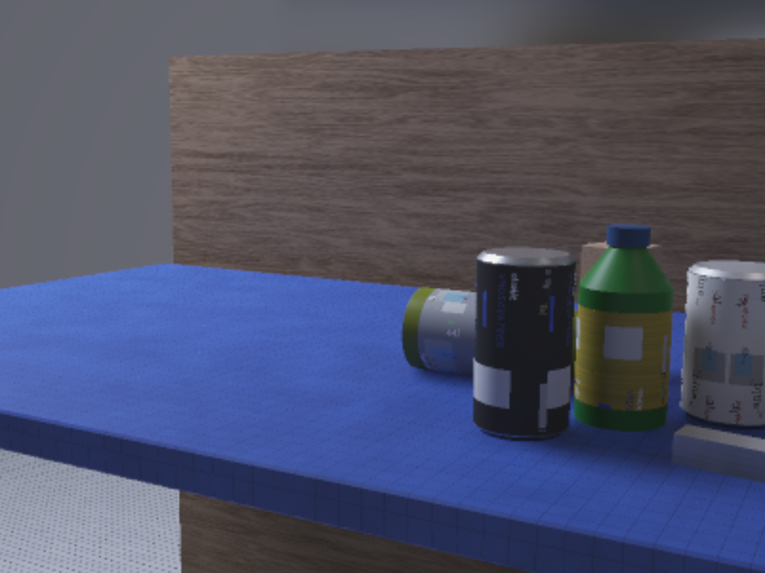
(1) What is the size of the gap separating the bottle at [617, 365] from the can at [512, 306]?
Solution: 0.5 inches
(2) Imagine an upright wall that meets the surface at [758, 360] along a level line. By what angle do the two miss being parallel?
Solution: 0°
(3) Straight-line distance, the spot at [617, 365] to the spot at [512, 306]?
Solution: 3.6 inches
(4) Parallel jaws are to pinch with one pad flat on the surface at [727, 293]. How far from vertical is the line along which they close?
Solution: 90°
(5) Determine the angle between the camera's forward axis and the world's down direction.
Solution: 81°
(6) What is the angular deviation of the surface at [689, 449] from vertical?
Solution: 0°
